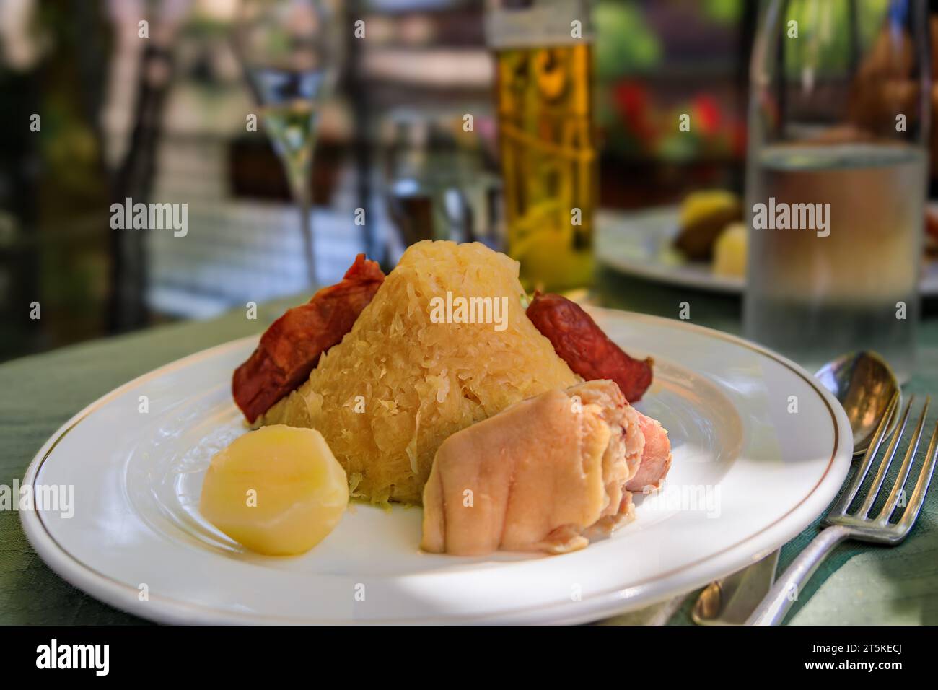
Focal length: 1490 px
Could you tell me whether the boiled potato located at <275, 490> would fit into a gap 4 inches wide?
Yes
Out of the spoon bowl located at <861, 392> and the browned meat located at <535, 475>, which is closer in?
The browned meat
What's the distance between the browned meat located at <535, 475> and the white ceramic plate located at <381, 552>?
2.1 inches
Guess the length of the white ceramic plate located at <381, 552>.
9.9 inches
Now determine: the slice of sausage located at <303, 339> or the boiled potato located at <275, 490>, which is farther from the camera?
The slice of sausage
